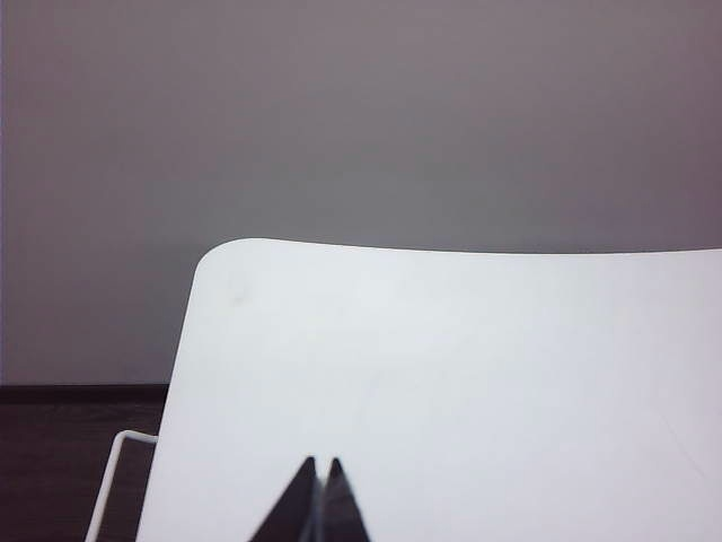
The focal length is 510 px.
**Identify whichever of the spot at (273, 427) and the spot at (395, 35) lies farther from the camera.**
the spot at (395, 35)

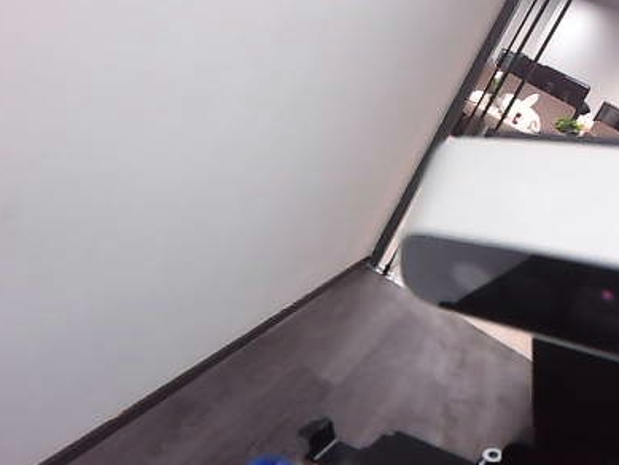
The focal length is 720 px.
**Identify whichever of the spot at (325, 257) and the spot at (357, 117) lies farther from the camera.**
the spot at (325, 257)

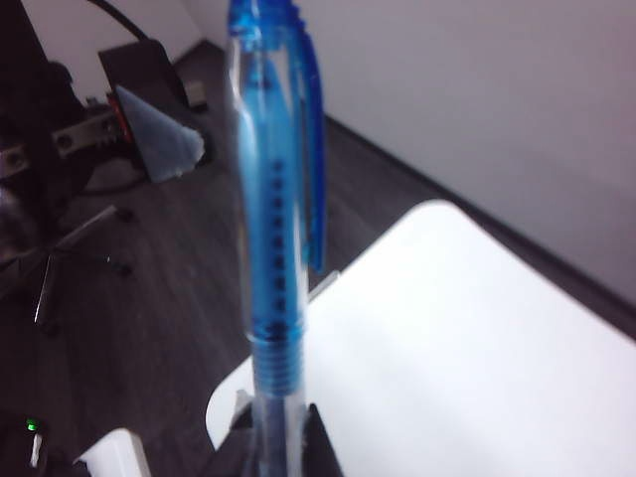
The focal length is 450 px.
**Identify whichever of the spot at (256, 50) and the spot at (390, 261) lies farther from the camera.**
the spot at (390, 261)

